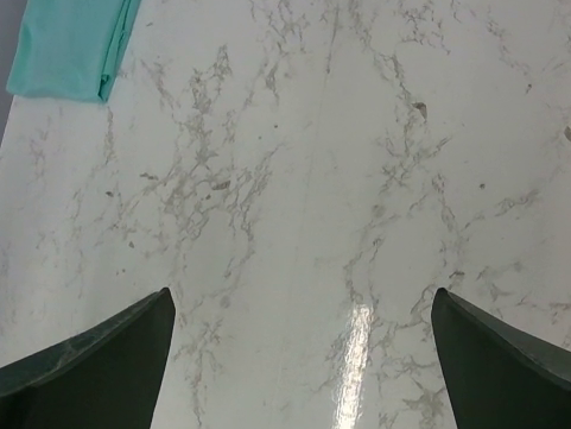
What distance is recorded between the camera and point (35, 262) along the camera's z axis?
0.681 meters

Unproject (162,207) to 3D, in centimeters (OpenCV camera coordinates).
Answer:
(-15.3, -0.8, 58.5)

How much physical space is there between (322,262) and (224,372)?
0.522 ft

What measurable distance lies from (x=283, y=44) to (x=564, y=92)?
1.002 ft

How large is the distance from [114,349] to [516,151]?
39.0cm

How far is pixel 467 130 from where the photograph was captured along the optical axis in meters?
0.425

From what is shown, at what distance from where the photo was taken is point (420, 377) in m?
0.393

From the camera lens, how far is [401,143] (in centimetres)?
45.2

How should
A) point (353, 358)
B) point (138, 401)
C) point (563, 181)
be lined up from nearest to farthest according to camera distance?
point (138, 401) → point (563, 181) → point (353, 358)

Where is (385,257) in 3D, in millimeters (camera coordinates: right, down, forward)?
(94, 41, 433)

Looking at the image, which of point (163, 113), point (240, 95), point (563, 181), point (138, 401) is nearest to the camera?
point (138, 401)

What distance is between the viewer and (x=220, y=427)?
0.475 m

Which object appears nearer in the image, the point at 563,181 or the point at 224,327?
the point at 563,181

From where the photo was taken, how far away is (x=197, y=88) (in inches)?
23.75

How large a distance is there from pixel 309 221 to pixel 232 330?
5.66 inches

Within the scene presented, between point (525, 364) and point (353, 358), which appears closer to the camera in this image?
point (525, 364)

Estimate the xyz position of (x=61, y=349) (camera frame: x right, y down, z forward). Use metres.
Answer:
(-0.047, 0.028, 0.098)

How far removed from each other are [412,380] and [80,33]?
2.216 ft

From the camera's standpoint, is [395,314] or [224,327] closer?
[395,314]

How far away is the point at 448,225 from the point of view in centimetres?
41.3

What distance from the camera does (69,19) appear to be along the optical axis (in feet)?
2.428

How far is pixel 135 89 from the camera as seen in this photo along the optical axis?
2.165 feet

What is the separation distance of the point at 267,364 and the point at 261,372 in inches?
0.42
